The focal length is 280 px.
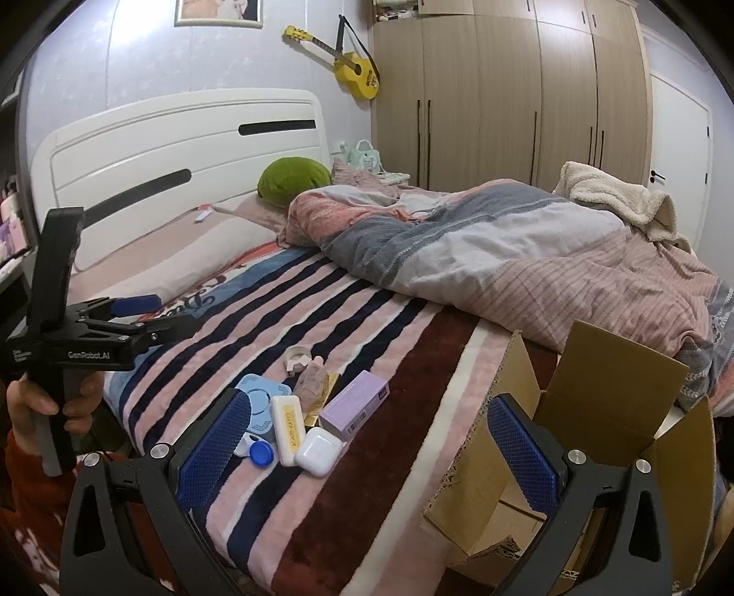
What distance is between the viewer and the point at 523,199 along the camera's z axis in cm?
54.0

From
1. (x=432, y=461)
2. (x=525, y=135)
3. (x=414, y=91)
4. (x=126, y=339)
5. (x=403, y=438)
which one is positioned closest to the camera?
(x=126, y=339)

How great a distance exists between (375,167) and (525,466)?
2.020 m

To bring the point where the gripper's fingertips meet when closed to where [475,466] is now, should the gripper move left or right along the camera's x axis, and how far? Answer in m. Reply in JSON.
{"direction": "right", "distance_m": 0.059}

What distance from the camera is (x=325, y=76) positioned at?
1319 millimetres

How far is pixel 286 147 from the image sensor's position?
1181 millimetres

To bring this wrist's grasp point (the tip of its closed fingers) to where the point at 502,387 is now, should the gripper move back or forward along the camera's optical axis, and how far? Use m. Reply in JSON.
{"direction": "forward", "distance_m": 0.026}

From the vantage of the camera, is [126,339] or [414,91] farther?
[414,91]

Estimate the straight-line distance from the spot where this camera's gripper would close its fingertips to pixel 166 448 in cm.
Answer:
9.1

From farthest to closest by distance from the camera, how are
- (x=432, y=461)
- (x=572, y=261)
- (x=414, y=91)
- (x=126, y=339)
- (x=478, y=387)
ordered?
(x=414, y=91), (x=572, y=261), (x=478, y=387), (x=432, y=461), (x=126, y=339)

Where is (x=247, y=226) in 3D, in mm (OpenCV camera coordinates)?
(-343, -249, 739)

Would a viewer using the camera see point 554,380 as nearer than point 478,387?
Yes

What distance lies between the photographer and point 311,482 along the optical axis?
0.850ft

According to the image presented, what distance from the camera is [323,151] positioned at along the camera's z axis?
55.84 inches

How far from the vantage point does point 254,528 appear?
0.687 ft

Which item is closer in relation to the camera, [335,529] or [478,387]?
[335,529]

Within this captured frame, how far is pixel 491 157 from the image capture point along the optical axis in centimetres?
161.4

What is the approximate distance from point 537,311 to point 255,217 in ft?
2.602

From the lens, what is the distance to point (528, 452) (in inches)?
2.97

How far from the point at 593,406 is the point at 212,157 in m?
1.265

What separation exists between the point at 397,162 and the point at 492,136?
0.773 meters

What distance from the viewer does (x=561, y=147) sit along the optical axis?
1286 mm

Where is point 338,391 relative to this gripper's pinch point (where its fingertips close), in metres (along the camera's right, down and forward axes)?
(-0.036, 0.066, 0.228)

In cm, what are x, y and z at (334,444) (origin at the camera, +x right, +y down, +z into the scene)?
(-3.4, 14.3, 28.2)

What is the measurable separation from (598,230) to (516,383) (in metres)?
0.560

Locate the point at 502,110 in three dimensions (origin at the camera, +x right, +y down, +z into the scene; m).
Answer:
(0.913, -1.352, 1.367)

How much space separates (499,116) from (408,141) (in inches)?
28.81
